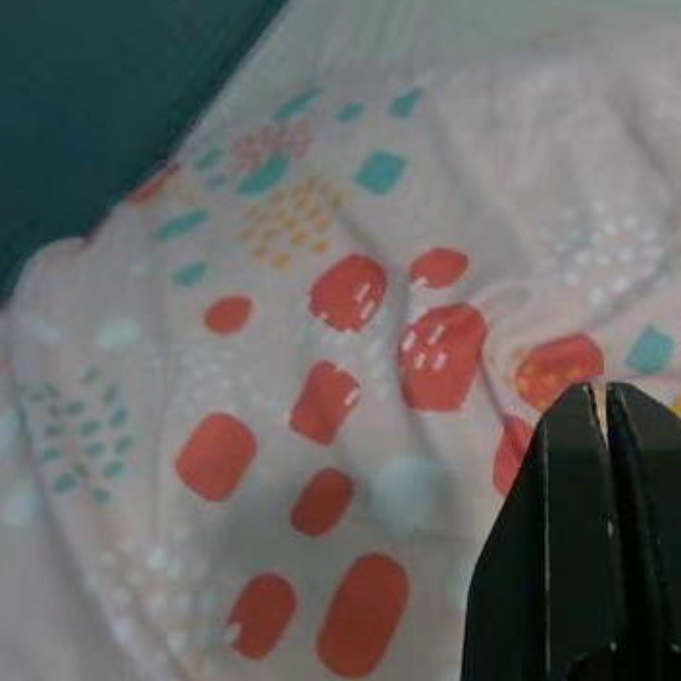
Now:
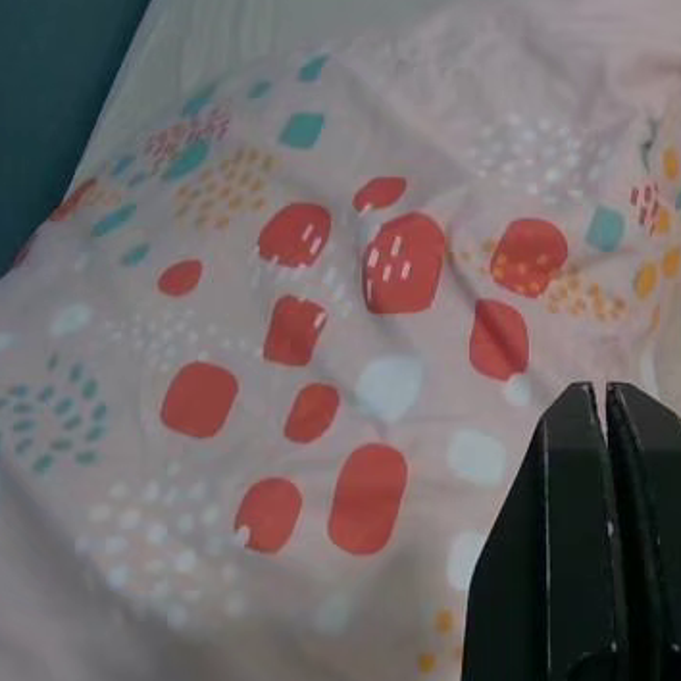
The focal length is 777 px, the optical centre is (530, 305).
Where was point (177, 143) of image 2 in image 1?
[261, 151]
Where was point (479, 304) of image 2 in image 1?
[507, 419]
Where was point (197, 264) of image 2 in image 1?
[247, 302]
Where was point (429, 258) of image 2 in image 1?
[467, 355]
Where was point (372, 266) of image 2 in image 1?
[406, 350]
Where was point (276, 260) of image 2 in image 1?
[323, 318]
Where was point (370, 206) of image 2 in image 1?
[424, 281]
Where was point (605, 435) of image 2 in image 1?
on the gripper
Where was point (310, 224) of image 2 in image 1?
[367, 283]
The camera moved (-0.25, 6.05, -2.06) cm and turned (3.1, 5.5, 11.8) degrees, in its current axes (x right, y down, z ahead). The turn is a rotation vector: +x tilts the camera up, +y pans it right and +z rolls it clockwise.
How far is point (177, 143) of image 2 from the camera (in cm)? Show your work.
In image 1: (261, 151)
Lens distortion: small
With the camera's turn undone = (261, 151) rotated by (-3.1, -5.5, -11.8) degrees = (154, 256)
Disparity in y = 256 - 143 = 113 px
Pixels from centre = 256 - 305 = -49 px
Depth = (focal length * move down - pixels from centre * move ahead) / disparity = (777 * 6.05 - (-49) * (-2.06)) / 113 = (4700.85 - 100.94) / 113 = 4599.91 / 113 = 40.7 cm
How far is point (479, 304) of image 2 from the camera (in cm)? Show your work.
In image 1: (507, 419)
Lens distortion: small
With the camera's turn undone = (507, 419) rotated by (-3.1, -5.5, -11.8) degrees = (460, 473)
Disparity in y = 473 - 304 = 169 px
Pixels from centre = 473 - 305 = 168 px
Depth = (focal length * move down - pixels from centre * move ahead) / disparity = (777 * 6.05 - 168 * (-2.06)) / 169 = (4700.85 - (-346.08)) / 169 = 5046.93 / 169 = 29.9 cm
